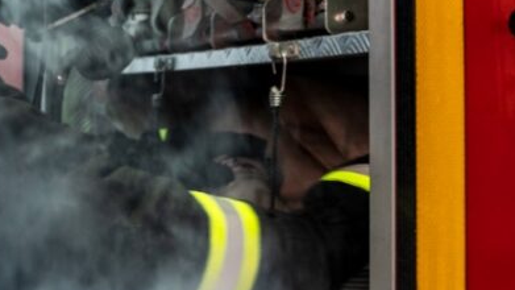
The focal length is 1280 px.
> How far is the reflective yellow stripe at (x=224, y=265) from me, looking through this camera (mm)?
The z-distance from the camera to the reflective yellow stripe at (x=224, y=265) is 1195mm.
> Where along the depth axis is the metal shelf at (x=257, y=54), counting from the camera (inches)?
The camera sees the metal shelf at (x=257, y=54) at a depth of 61.1in.
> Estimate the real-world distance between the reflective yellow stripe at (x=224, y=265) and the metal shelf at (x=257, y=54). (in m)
Going straight from the reflective yellow stripe at (x=224, y=265) to the metal shelf at (x=257, y=54) covers 0.407m.
